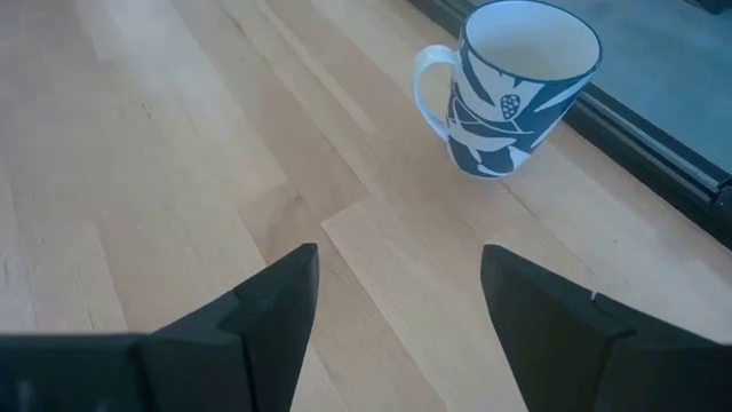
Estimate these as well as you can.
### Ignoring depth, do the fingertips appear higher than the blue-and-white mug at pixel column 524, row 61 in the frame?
No.

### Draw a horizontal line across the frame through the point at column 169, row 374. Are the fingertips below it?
No.

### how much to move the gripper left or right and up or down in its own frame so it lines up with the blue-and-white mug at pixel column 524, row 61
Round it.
Right by 11 centimetres, up by 6 centimetres.

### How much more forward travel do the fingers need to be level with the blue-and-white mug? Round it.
Approximately 20 centimetres.

